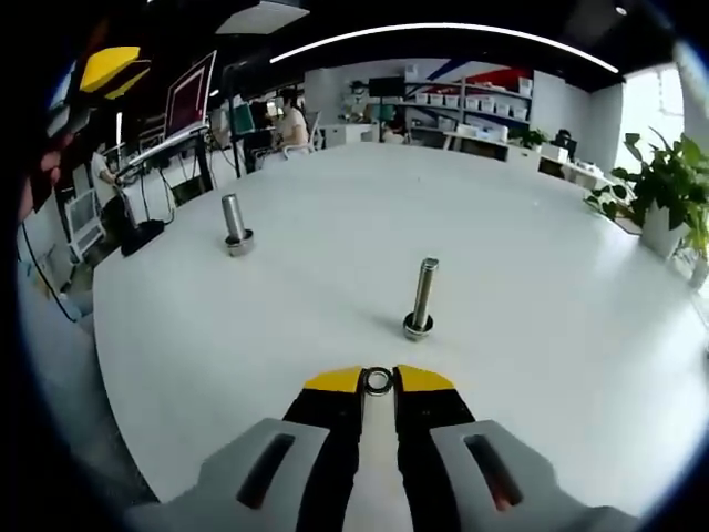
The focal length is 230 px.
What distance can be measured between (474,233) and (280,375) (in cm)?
27.0

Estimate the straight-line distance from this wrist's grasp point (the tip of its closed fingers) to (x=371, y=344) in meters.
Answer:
0.026

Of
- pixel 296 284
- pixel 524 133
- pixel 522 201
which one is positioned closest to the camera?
pixel 296 284

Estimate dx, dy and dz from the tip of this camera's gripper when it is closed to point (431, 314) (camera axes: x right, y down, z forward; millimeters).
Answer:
(34, -17, 45)

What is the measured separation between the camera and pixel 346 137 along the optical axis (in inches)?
113.09

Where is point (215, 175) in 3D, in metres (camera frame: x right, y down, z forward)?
(-1.375, -0.775, 1.610)

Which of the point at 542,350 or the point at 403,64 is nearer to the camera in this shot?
the point at 542,350

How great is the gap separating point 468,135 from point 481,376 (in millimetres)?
2825

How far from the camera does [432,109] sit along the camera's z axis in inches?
139.99

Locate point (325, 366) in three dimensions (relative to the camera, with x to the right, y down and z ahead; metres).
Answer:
(-0.030, 0.064, 0.136)

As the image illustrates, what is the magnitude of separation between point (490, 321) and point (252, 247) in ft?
0.828

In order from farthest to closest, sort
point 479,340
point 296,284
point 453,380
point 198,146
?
point 198,146 > point 296,284 > point 479,340 > point 453,380

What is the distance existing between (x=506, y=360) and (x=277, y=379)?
15.3 cm

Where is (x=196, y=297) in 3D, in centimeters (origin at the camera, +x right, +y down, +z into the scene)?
(-17.1, 3.3, 17.9)

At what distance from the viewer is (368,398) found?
0.117m

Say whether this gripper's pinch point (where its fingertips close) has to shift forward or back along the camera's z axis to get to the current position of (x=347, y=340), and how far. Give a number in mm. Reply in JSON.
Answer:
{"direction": "forward", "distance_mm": 25}

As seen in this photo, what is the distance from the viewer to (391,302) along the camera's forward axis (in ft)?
0.603

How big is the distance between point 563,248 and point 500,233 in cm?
11.1

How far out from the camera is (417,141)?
3.939 meters

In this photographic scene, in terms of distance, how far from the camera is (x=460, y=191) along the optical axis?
431mm

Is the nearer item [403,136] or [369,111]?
[369,111]

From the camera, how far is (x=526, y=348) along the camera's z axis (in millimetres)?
139

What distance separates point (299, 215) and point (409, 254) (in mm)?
175

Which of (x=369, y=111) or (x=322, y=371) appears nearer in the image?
(x=322, y=371)

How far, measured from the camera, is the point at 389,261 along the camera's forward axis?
22.9 centimetres

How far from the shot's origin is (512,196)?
0.438 m

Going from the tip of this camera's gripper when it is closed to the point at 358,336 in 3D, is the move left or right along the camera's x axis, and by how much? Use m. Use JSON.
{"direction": "left", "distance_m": 0.021}
